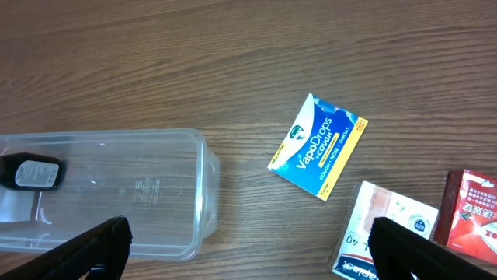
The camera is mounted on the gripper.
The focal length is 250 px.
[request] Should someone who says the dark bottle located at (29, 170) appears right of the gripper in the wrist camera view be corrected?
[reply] yes
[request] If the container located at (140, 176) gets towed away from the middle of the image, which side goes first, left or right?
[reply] left
